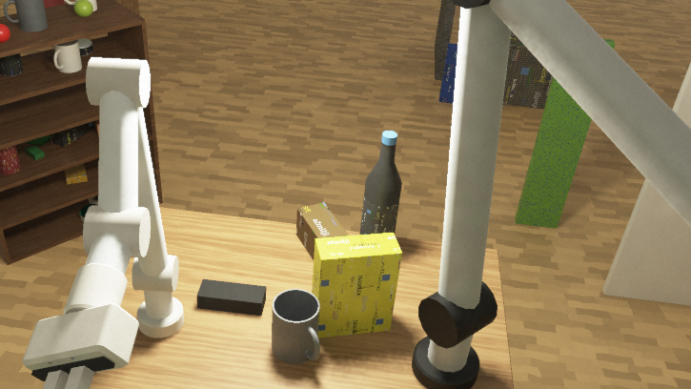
In this image, the depth of the bottle seen at column 382, row 191 is roughly 1.42 meters.
In this image, the depth of the block seen at column 232, row 296 is roughly 1.36 meters.
Measured from the camera, the mug seen at column 295, row 335 is 1.23 meters away.
The camera sees the spot at column 172, row 280 at a depth of 1.23 meters.
The estimated depth of the box seen at column 355, row 283 from the camera is 1.27 meters.
The distance from the block seen at column 232, row 296 to the mug seen at column 295, row 335 is 0.19 meters.
The distance from the camera to the spot at column 327, row 329 is 1.32 meters.
